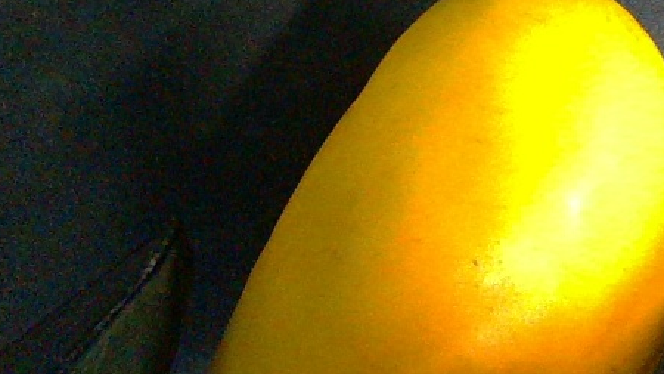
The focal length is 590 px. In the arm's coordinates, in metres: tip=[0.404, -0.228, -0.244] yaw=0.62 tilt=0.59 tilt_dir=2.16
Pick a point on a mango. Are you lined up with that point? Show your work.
Mango: pixel (489, 243)
Spot straight below the gripper: (416, 233)
Error right in the image ≈ 0.005 m
Error up in the image ≈ 0.004 m
Image right, in the arm's axes = (cos(yaw), sin(yaw)) = (cos(0.62), sin(0.62)) = (0.814, 0.581)
Image up, in the arm's axes = (-sin(yaw), cos(yaw)) = (-0.581, 0.814)
Move = error right · image right + error up · image up = 0.005 · (0.814, 0.581) + 0.004 · (-0.581, 0.814) = (0.002, 0.006) m
New position = tip + move = (0.404, -0.228) + (0.002, 0.006) = (0.406, -0.222) m
Distance to move = √(0.002² + 0.006²) = 0.006 m
Lined up (within 0.02 m)? 0.006 < 0.02, so yes
